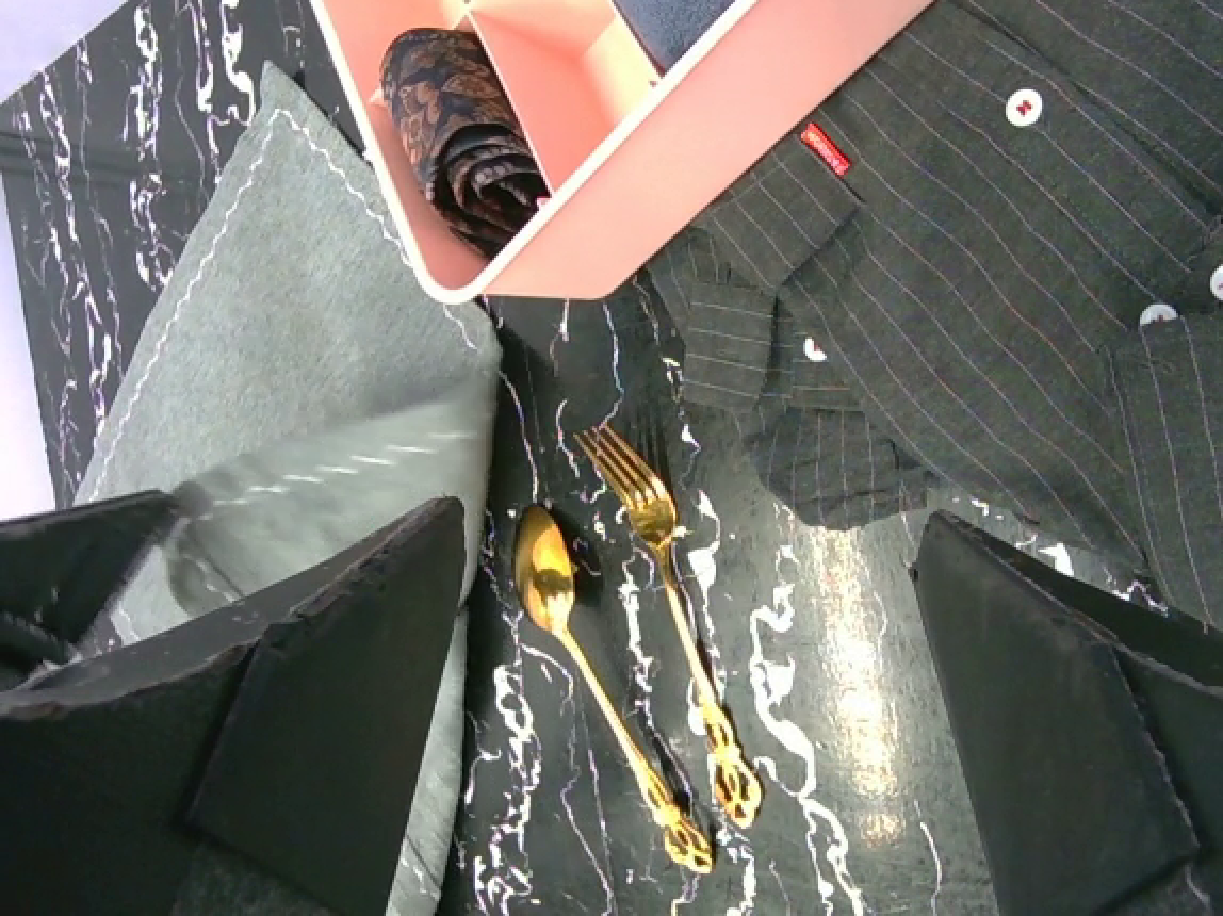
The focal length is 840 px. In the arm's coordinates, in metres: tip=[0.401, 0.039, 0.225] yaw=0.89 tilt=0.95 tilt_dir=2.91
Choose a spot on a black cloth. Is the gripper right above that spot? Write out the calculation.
Black cloth: at (972, 277)
Spot straight below the gripper: (943, 447)
Offset right in the picture ~ 0.011 m
Offset up in the picture ~ 0.059 m
Picture right, in the arm's axes = (cos(yaw), sin(yaw)) = (cos(0.89), sin(0.89)) = (0.629, 0.777)
Picture up, in the arm's axes = (-sin(yaw), cos(yaw)) = (-0.777, 0.629)
Move = offset right * picture right + offset up * picture up = 0.011 * (0.629, 0.777) + 0.059 * (-0.777, 0.629) = (-0.039, 0.046) m
Target = tip + move = (0.401, 0.039) + (-0.039, 0.046) = (0.362, 0.085) m
Length of the move = sqrt((-0.039)**2 + 0.046**2) = 0.060 m
Lined up (within 0.02 m)? 0.060 >= 0.02, so no
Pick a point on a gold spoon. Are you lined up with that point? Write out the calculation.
Gold spoon: at (546, 591)
Spot straight below the gripper: (943, 447)
Offset right in the picture ~ -0.209 m
Offset up in the picture ~ -0.084 m
Picture right, in the arm's axes = (cos(yaw), sin(yaw)) = (cos(0.89), sin(0.89)) = (0.629, 0.777)
Picture up, in the arm's axes = (-sin(yaw), cos(yaw)) = (-0.777, 0.629)
Move = offset right * picture right + offset up * picture up = -0.209 * (0.629, 0.777) + (-0.084) * (-0.777, 0.629) = (-0.066, -0.215) m
Target = tip + move = (0.401, 0.039) + (-0.066, -0.215) = (0.335, -0.176) m
Length of the move = sqrt((-0.066)**2 + (-0.215)**2) = 0.225 m
Lined up (within 0.02 m)? 0.225 >= 0.02, so no
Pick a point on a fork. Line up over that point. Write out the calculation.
Fork: at (646, 499)
Spot straight below the gripper: (943, 447)
Offset right in the picture ~ -0.151 m
Offset up in the picture ~ -0.034 m
Picture right, in the arm's axes = (cos(yaw), sin(yaw)) = (cos(0.89), sin(0.89)) = (0.629, 0.777)
Picture up, in the arm's axes = (-sin(yaw), cos(yaw)) = (-0.777, 0.629)
Move = offset right * picture right + offset up * picture up = -0.151 * (0.629, 0.777) + (-0.034) * (-0.777, 0.629) = (-0.069, -0.139) m
Target = tip + move = (0.401, 0.039) + (-0.069, -0.139) = (0.332, -0.100) m
Length of the move = sqrt((-0.069)**2 + (-0.139)**2) = 0.155 m
Already lined up (within 0.02 m)? 0.155 >= 0.02, so no
